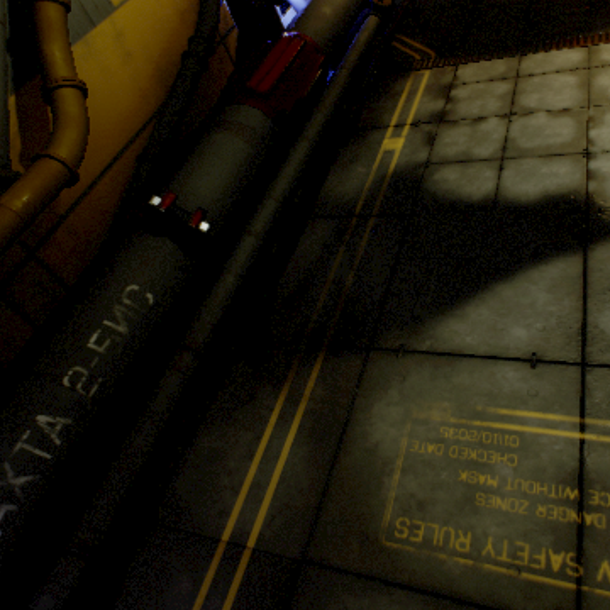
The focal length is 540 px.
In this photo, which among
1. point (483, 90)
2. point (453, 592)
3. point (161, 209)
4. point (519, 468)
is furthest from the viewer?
point (483, 90)

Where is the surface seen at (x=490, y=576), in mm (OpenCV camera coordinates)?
(993, 1423, 2906)

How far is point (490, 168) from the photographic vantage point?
4929 millimetres

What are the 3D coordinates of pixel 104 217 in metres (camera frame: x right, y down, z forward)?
(-2.01, -0.91, 5.67)

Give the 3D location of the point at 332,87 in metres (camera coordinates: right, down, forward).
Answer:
(0.36, -2.68, 6.45)

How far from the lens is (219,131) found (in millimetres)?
5642

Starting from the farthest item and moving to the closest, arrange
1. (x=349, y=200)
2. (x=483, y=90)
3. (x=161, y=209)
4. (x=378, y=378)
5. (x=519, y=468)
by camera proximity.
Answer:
(x=483, y=90) > (x=349, y=200) > (x=161, y=209) > (x=378, y=378) > (x=519, y=468)

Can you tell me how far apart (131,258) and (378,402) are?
2392 millimetres

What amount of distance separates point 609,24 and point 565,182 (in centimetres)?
285

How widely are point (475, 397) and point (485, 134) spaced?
3.01m

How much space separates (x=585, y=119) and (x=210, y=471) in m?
4.56

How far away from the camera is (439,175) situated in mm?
5136

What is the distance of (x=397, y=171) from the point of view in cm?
541

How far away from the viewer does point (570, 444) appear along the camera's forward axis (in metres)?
3.14

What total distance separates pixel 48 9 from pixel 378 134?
11.0 feet

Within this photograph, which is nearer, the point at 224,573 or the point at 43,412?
the point at 224,573

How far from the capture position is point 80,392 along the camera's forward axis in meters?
4.08

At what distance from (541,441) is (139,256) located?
11.1 ft

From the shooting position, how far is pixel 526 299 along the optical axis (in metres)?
3.88

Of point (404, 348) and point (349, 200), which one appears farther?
point (349, 200)

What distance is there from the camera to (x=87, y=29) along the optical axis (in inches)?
210

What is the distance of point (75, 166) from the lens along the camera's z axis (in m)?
4.09
